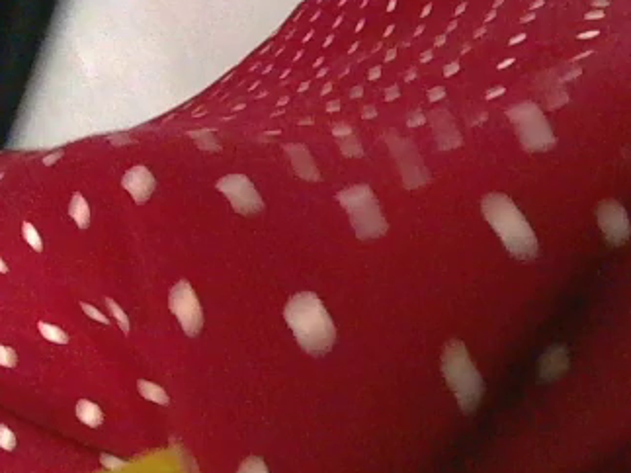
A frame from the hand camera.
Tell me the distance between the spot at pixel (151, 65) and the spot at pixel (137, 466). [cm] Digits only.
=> 33.7
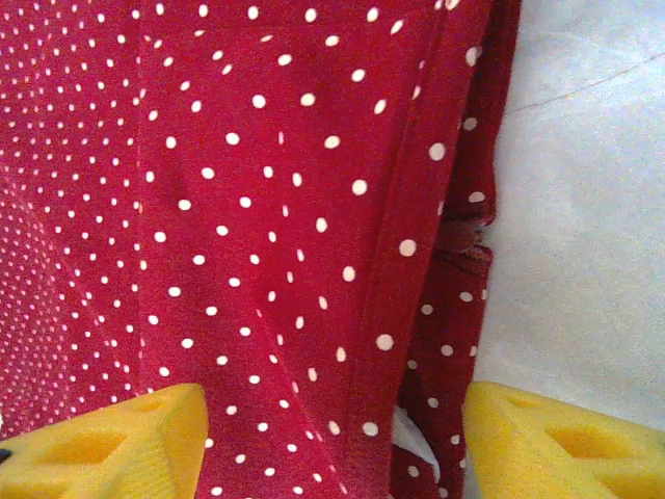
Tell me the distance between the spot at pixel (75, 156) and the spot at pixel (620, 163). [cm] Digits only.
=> 20.3
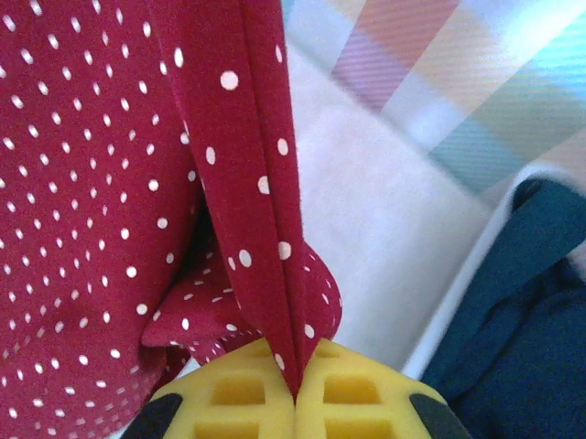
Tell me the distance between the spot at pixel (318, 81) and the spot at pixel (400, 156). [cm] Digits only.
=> 15.2
